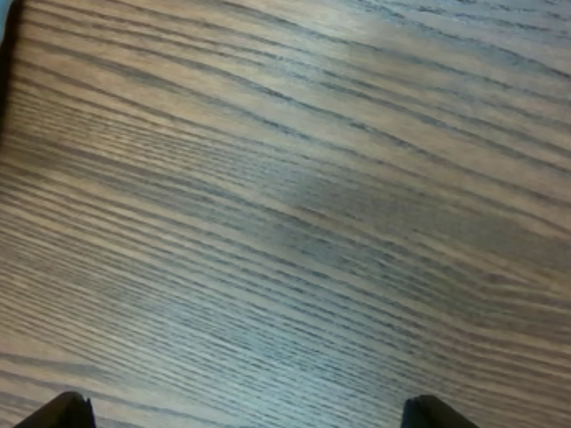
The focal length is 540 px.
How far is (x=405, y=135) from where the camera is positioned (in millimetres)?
177

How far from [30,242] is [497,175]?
177mm

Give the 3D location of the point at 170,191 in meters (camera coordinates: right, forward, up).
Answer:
(-0.043, 0.195, 0.008)

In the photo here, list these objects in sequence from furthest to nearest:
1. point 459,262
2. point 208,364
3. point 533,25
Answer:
point 208,364 → point 459,262 → point 533,25

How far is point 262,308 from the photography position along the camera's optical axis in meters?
0.201

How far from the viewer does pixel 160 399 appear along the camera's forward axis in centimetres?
21.9

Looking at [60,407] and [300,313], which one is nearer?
[60,407]

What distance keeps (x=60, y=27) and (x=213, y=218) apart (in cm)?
8.8

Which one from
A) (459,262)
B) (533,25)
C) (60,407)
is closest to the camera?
(60,407)

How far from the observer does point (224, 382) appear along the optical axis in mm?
212

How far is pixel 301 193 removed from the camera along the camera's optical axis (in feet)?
0.615

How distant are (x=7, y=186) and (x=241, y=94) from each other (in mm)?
104

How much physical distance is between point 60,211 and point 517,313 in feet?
0.565

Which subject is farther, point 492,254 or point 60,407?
point 492,254

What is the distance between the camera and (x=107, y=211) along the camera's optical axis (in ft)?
0.662

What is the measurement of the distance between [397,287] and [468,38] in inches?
3.29

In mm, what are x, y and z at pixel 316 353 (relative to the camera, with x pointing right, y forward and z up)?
(11, 201, -52)

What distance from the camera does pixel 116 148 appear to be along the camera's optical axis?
0.195 m

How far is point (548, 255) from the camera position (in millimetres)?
179

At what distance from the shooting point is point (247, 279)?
19.9cm

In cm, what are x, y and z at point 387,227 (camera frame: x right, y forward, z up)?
(3.4, 18.5, -0.5)

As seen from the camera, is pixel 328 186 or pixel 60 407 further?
pixel 328 186

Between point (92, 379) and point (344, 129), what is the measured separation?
0.489ft
